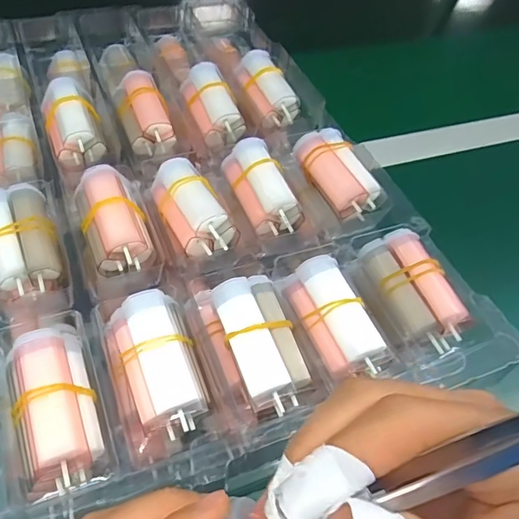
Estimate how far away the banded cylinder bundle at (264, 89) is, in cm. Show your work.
Edge pixels: (248, 51), (285, 125)
True span ≈ 6.6 cm
Span in pixels = sqrt((285 - 248)^2 + (125 - 51)^2) = 83 px
Focal length ≈ 460 px
Depth = focal length * true span / span in pixels = 460 * 6.6 / 83 = 36.6 cm
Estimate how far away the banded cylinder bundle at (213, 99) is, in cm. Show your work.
Edge pixels: (192, 66), (231, 144)
True span ≈ 6.7 cm
Span in pixels = sqrt((231 - 192)^2 + (144 - 66)^2) = 87 px
Depth = focal length * true span / span in pixels = 460 * 6.7 / 87 = 35.4 cm
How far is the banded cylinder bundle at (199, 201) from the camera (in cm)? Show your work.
Edge pixels: (163, 163), (217, 252)
True span ≈ 6.3 cm
Span in pixels = sqrt((217 - 163)^2 + (252 - 163)^2) = 104 px
Depth = focal length * true span / span in pixels = 460 * 6.3 / 104 = 27.9 cm
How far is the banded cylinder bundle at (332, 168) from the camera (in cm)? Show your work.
Edge pixels: (303, 135), (363, 220)
True span ≈ 7.1 cm
Span in pixels = sqrt((363 - 303)^2 + (220 - 135)^2) = 104 px
Depth = focal length * true span / span in pixels = 460 * 7.1 / 104 = 31.4 cm
